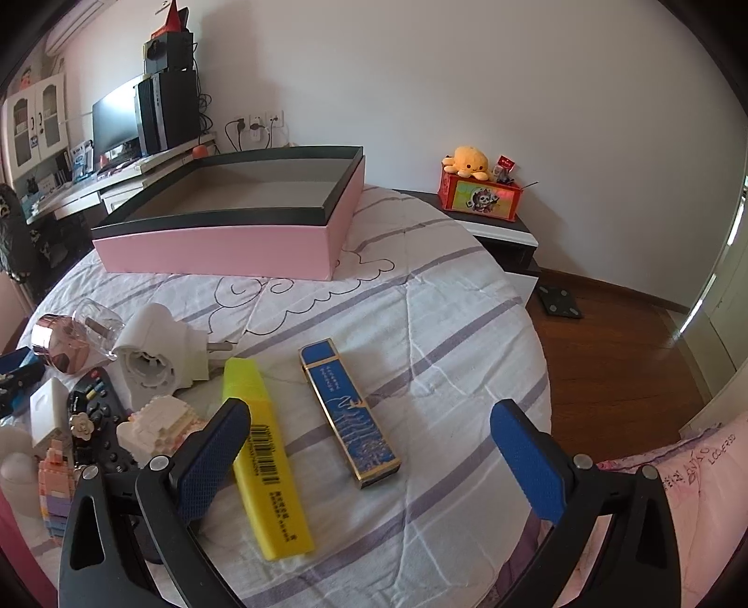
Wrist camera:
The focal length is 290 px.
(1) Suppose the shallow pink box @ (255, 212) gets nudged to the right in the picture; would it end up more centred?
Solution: yes
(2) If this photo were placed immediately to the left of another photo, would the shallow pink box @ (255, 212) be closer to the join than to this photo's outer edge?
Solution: no
